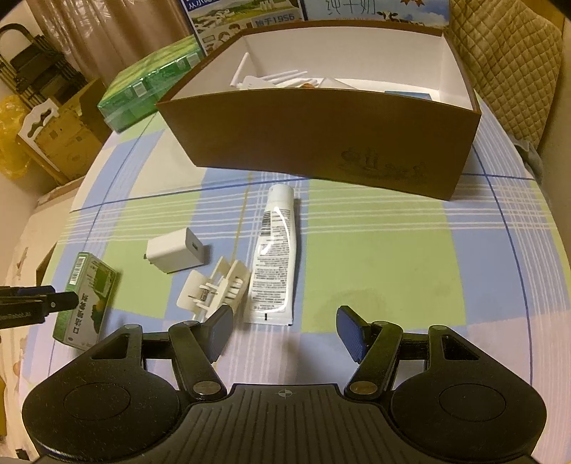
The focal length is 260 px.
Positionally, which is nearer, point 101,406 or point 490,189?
point 101,406

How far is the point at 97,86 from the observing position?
774mm

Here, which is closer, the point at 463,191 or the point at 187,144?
the point at 463,191

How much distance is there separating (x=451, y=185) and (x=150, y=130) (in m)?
0.506

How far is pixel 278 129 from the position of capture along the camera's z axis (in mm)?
235

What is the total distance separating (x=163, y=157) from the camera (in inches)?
14.88

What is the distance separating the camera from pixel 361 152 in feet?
0.741

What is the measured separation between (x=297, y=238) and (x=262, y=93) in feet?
0.455

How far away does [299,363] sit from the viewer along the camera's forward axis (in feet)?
0.667

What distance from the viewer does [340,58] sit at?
1.076 ft

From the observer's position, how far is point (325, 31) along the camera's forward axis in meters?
0.298

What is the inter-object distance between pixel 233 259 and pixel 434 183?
0.212 metres

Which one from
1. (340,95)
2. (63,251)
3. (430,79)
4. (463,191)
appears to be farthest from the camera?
(63,251)

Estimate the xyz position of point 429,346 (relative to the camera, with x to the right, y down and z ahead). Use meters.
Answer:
(0.045, 0.031, 0.071)

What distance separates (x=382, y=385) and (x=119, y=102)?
614 millimetres

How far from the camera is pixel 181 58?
1.298 ft

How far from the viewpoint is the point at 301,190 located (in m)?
0.284

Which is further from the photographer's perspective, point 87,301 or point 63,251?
point 63,251

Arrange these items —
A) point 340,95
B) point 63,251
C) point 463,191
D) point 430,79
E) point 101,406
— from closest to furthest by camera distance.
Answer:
1. point 101,406
2. point 340,95
3. point 463,191
4. point 430,79
5. point 63,251

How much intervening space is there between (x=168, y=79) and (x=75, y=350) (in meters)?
0.506

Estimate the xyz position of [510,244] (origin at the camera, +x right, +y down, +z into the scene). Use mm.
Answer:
(226, -3, 197)

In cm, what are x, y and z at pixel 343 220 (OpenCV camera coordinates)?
(5.6, -2.6, 25.4)

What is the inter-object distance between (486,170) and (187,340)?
0.338 metres
